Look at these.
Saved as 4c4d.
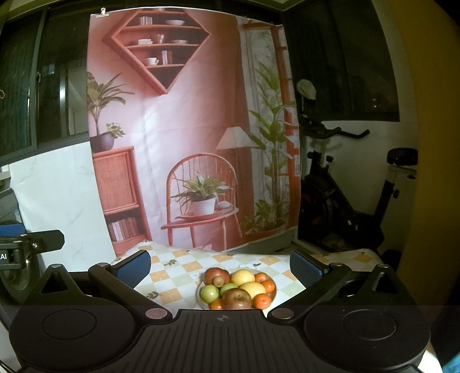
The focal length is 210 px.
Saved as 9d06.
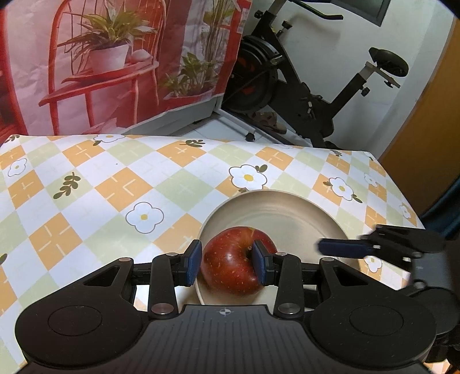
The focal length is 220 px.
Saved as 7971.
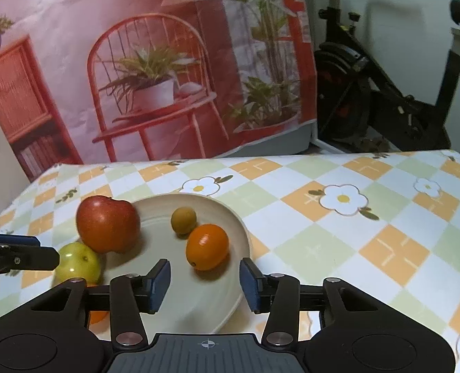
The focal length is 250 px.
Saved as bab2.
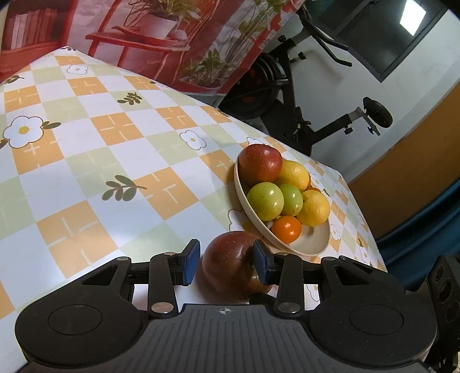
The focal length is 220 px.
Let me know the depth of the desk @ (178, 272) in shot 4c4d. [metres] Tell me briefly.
The depth is 0.646 meters.
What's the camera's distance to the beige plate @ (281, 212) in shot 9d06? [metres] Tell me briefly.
It's about 0.269 meters away.
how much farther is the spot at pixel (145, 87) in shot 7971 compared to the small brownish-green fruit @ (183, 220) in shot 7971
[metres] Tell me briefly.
I'd say 0.526 meters.
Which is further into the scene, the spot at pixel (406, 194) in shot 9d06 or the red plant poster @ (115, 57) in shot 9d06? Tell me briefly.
The spot at pixel (406, 194) in shot 9d06 is deeper.
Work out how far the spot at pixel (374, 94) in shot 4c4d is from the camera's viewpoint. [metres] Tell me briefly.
1.120 meters or so.
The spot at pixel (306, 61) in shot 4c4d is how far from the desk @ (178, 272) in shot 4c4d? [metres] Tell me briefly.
It's about 2.066 meters.
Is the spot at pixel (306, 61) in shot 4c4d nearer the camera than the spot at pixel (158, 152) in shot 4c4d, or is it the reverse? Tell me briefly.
The closer one is the spot at pixel (158, 152) in shot 4c4d.
